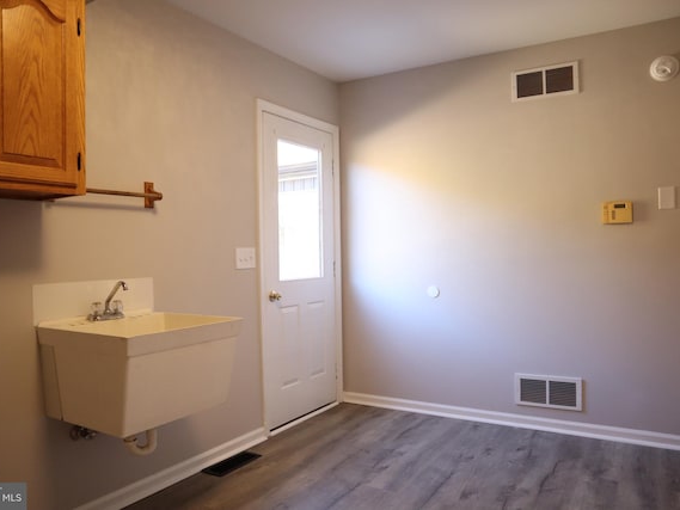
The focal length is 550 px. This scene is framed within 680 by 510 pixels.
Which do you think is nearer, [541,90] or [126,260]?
[126,260]

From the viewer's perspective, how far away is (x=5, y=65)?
5.71 feet

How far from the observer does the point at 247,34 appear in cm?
317

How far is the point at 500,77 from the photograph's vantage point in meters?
3.59

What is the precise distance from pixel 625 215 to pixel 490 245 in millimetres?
797

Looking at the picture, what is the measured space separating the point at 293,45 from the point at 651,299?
260 cm

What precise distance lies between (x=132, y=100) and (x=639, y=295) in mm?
2956

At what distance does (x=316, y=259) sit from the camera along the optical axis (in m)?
3.91

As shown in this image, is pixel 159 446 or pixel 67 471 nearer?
pixel 67 471

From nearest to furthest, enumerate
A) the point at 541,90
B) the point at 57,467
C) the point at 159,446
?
the point at 57,467 → the point at 159,446 → the point at 541,90

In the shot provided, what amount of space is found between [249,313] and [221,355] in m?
0.95

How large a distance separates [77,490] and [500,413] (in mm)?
2535

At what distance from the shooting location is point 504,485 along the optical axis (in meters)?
2.67

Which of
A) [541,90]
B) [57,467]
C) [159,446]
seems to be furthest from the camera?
[541,90]

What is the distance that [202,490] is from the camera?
2.62m

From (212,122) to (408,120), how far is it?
1.52 metres

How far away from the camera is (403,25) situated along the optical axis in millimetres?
3127

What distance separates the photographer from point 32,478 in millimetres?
2111

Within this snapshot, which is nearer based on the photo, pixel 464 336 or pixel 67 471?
pixel 67 471

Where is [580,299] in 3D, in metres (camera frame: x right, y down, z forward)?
(1.46, 0.27, 3.38)

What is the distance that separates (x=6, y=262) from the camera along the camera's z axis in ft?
6.72

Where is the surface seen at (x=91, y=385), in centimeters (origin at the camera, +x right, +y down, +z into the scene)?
(-92, 48, 200)

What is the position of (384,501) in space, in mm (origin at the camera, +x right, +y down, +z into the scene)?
(202, 1129, 2522)
